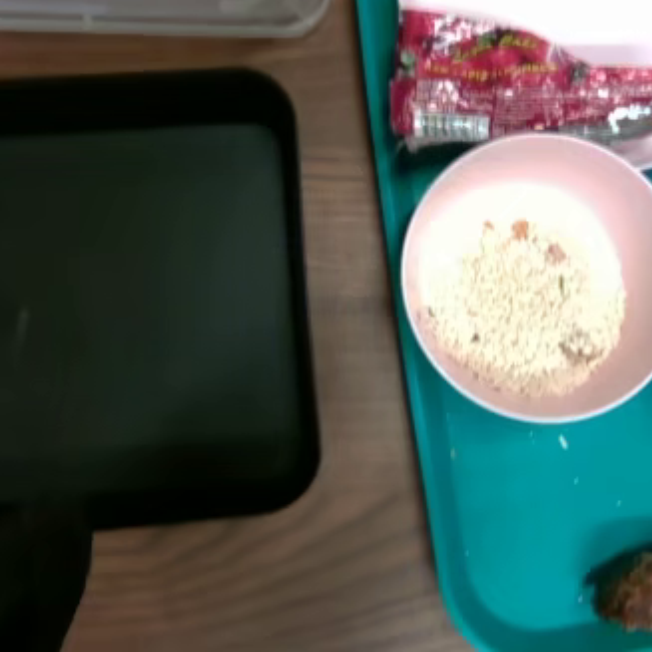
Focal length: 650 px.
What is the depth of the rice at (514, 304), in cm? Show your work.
Real size ≈ 8.5 cm
Edges: (440, 274), (616, 345)
Size in pixels = √((616 - 440)² + (345 - 274)²) = 190 px
Depth = focal length × real size / size in pixels = 650 × 8.5 / 190 = 29.1 cm
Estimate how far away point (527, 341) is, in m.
0.290
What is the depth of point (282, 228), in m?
0.306
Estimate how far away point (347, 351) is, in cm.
30.5
